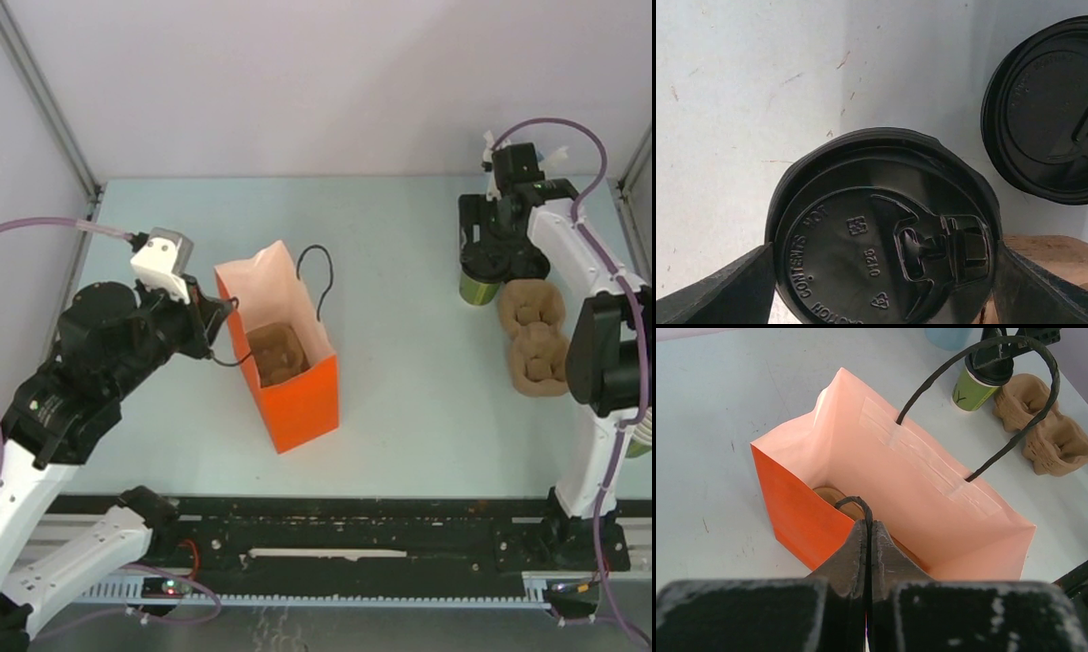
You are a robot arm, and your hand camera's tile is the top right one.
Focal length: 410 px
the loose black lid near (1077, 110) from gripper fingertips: 5.6 in
